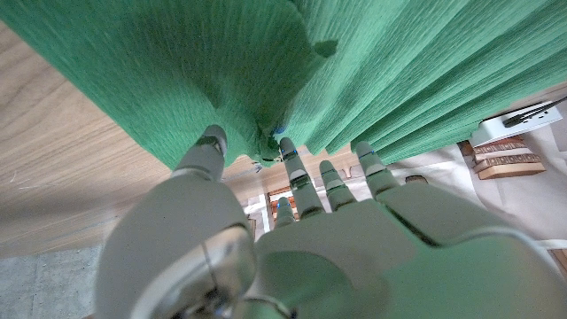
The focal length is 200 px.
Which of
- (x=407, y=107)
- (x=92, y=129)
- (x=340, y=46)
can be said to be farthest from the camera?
(x=407, y=107)

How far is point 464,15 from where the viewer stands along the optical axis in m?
0.15

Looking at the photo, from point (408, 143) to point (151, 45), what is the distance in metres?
0.40

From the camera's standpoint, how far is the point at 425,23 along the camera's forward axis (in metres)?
0.15

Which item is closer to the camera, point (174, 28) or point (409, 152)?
point (174, 28)

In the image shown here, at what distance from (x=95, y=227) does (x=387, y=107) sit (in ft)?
2.22

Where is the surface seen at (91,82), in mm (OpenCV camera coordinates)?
(-111, -44, 116)

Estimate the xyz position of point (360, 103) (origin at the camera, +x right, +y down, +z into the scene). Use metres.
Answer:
(0.089, -0.062, 0.216)

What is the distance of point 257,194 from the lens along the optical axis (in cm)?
62.9

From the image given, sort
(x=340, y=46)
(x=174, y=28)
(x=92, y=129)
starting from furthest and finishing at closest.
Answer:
(x=92, y=129) > (x=340, y=46) > (x=174, y=28)

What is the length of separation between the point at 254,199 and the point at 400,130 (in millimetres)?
468

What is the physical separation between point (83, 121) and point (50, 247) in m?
0.74

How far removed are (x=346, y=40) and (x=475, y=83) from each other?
9.62 inches

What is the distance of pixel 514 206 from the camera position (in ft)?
1.57

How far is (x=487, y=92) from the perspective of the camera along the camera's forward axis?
0.28 meters

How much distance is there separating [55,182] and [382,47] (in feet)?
1.26

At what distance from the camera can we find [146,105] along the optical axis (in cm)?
13.7

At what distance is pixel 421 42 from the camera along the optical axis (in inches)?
6.26

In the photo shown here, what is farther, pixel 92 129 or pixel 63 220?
pixel 63 220

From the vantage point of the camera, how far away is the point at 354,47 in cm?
15.6

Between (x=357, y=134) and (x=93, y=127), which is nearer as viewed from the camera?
(x=93, y=127)

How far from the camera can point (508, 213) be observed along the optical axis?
0.48m

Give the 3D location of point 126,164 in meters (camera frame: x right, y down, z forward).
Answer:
(-0.186, 0.000, 0.240)
